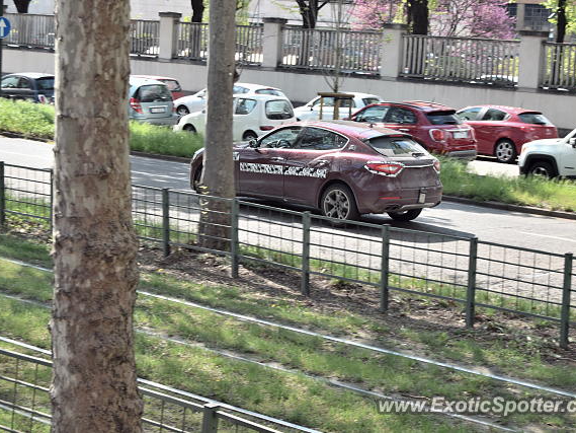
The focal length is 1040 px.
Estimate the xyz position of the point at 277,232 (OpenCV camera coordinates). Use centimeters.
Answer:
(-12, 19, 1210)

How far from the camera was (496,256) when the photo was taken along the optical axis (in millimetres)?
12048

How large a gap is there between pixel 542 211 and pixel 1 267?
412 inches

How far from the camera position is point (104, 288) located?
4613 mm

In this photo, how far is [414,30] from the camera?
3811 cm

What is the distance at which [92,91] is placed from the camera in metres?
4.47

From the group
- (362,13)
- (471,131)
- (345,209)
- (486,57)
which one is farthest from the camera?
(362,13)

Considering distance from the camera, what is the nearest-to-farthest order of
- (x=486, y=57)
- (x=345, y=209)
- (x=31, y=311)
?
1. (x=31, y=311)
2. (x=345, y=209)
3. (x=486, y=57)

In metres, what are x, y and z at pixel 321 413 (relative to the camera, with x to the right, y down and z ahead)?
(0.24, 1.39, 7.35)

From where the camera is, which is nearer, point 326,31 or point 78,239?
point 78,239

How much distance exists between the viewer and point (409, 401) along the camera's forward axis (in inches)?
304

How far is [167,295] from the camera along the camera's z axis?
36.3 feet

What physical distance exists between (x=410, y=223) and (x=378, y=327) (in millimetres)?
7385

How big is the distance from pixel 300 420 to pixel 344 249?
3945 millimetres

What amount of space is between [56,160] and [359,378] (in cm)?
428

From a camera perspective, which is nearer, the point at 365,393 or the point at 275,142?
the point at 365,393

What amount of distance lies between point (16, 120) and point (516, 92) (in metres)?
16.7

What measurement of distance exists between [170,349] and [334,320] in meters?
1.95

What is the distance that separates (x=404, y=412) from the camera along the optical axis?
7.43 meters

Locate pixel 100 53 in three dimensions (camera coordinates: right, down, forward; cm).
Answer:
(-81, -70, 448)

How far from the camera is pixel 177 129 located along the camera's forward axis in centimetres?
2845

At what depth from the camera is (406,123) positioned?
25989mm

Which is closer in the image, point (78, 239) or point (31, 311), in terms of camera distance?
point (78, 239)
